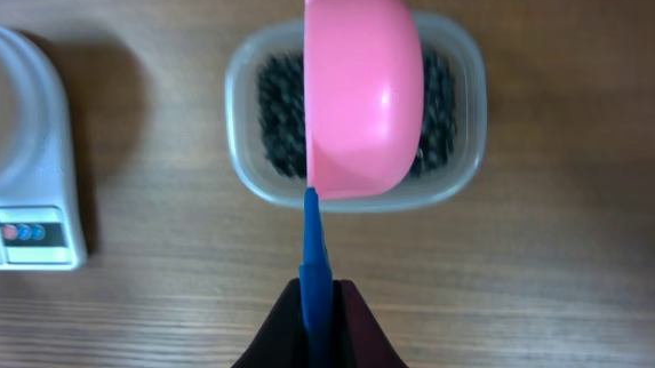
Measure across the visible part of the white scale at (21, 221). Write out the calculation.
Physical size ≈ 20.7 cm
Edge pixels: (23, 37), (23, 269)
Size in the image = 269 - 37 = 232 px
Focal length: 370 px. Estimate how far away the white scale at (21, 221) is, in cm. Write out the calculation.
Distance from the camera = focal length × physical size / size in the image = 370 × 20.7 / 232 = 33.0 cm
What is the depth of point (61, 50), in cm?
32.8
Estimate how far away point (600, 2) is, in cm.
27.0
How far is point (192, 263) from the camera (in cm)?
33.2
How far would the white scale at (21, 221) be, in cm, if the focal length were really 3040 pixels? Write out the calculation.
Distance from the camera = focal length × physical size / size in the image = 3040 × 20.7 / 232 = 271.2 cm
